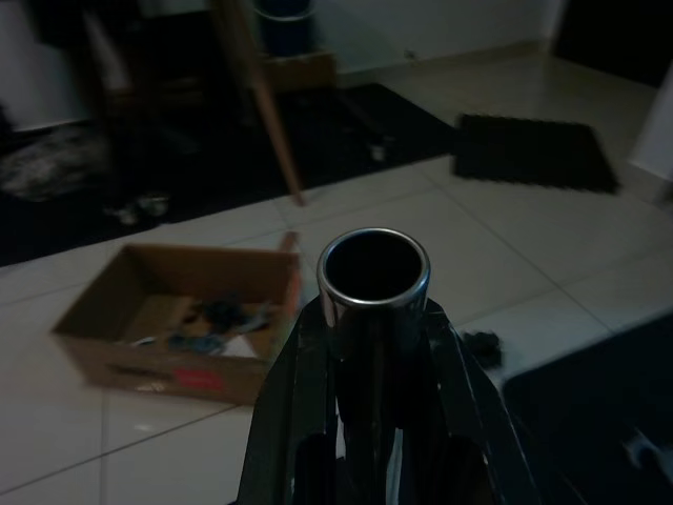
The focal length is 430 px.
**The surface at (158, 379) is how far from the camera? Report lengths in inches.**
34 inches

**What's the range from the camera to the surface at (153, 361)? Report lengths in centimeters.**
81 centimeters

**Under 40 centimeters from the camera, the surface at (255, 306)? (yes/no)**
no

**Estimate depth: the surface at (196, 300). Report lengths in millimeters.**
1083 millimeters

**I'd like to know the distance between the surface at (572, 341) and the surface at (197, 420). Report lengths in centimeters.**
82 centimeters

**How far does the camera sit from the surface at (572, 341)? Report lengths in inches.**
37 inches

